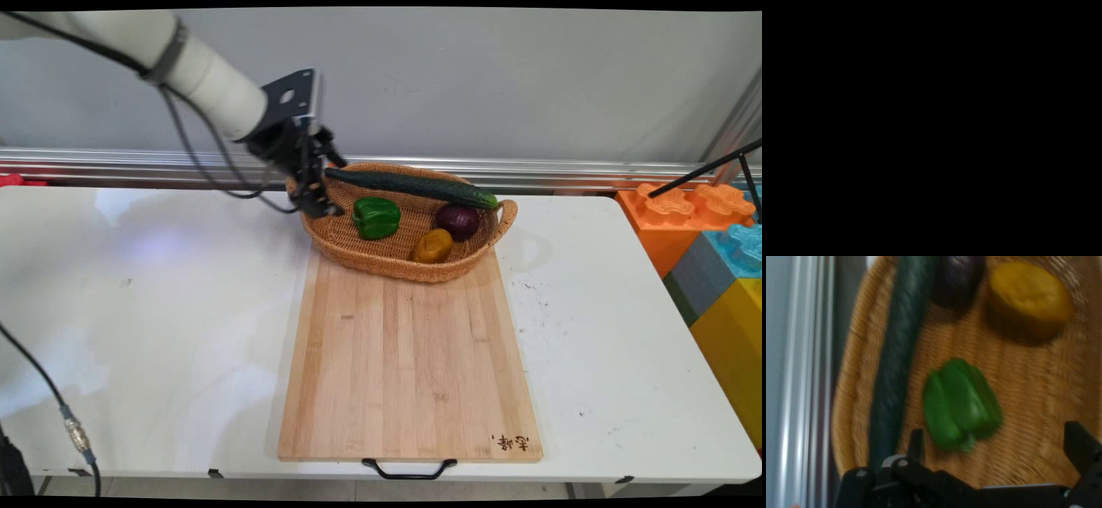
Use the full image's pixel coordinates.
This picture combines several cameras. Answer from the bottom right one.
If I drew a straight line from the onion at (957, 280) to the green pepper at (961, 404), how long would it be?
Somewhere around 13.6 centimetres.
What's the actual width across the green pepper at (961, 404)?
roughly 7.5 centimetres
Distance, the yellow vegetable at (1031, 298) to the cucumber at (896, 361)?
Straight line: 14.2 centimetres.
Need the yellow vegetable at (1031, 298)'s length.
Around 9.2 centimetres, longest side.
